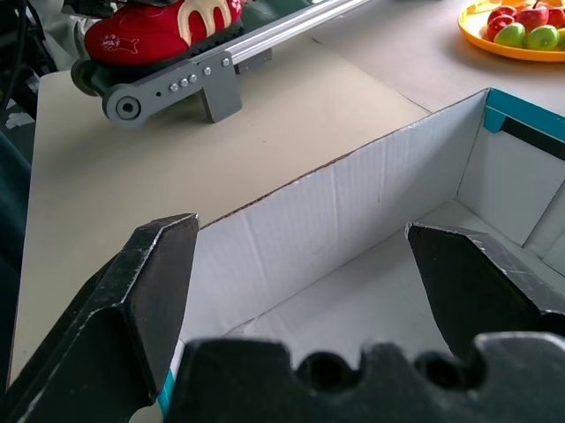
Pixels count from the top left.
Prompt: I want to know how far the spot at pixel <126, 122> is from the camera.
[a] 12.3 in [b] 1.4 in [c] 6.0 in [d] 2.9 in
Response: [a]

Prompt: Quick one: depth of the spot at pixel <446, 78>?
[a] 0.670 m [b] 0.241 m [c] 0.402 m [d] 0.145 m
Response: [c]

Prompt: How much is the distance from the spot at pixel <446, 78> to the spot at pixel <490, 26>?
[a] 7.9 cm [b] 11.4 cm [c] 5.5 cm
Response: [b]

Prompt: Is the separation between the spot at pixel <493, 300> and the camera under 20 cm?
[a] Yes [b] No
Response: [a]

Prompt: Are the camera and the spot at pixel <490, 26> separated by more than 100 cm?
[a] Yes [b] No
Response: [b]

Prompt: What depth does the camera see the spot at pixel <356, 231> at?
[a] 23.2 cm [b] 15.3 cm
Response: [a]

